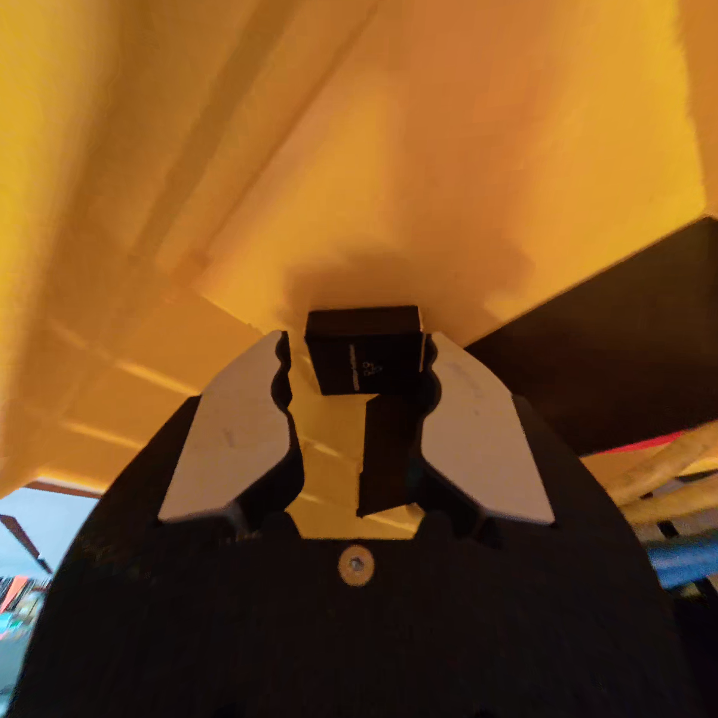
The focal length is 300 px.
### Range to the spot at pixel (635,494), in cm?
12.3 cm

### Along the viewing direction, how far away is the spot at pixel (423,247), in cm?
13.6 cm

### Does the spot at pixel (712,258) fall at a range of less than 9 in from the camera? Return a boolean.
true

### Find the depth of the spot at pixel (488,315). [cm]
16.3 cm

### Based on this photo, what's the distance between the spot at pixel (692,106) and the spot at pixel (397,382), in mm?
147 mm

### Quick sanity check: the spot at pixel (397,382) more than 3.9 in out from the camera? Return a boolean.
true

